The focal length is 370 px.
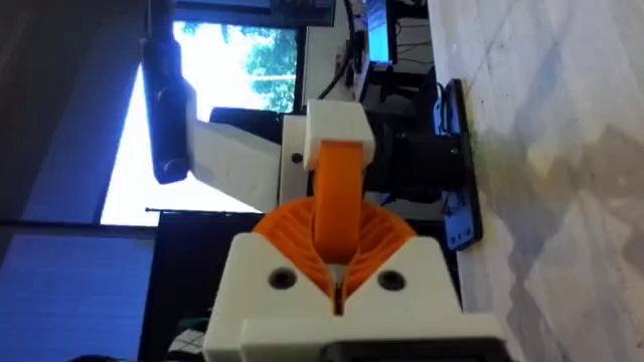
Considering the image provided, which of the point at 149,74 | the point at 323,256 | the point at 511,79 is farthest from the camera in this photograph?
the point at 511,79

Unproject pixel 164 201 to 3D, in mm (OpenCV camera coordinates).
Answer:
(-1072, 172, 2439)

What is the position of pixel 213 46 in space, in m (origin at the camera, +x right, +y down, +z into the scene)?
(-0.905, -1.040, 2.962)

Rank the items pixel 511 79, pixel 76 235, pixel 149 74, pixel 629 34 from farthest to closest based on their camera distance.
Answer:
pixel 76 235, pixel 511 79, pixel 149 74, pixel 629 34

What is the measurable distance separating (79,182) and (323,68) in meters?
1.78

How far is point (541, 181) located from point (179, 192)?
8.152ft

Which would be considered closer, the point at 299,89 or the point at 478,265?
the point at 478,265

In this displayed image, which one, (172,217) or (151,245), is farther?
(151,245)

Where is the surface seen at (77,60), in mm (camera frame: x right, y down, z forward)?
(-1804, -836, 2669)

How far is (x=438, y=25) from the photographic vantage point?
54.0 centimetres

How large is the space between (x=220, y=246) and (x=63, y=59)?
1.98 meters

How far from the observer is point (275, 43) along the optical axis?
3.02 metres

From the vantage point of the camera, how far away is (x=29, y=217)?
2229mm

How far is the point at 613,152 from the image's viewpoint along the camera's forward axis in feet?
0.71

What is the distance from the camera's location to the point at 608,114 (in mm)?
222

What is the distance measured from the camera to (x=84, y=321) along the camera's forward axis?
6.722ft

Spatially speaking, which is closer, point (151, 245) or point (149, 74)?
point (149, 74)

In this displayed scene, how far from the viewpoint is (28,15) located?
275.5 cm

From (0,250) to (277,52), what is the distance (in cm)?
224.3

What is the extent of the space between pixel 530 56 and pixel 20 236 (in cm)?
277.5

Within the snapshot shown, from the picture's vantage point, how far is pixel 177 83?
0.931 feet

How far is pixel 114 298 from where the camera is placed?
211.5cm

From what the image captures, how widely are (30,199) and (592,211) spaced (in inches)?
112.35
